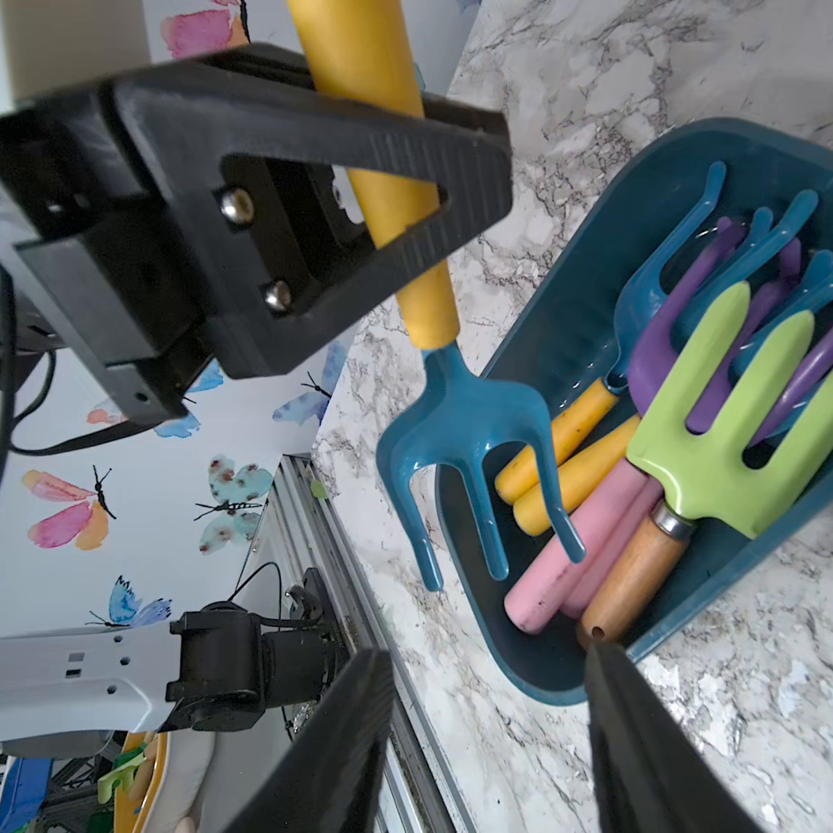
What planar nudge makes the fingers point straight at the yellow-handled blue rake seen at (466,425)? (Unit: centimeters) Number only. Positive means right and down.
[-0.4, -1.6]
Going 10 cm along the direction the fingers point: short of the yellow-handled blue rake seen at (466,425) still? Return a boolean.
false
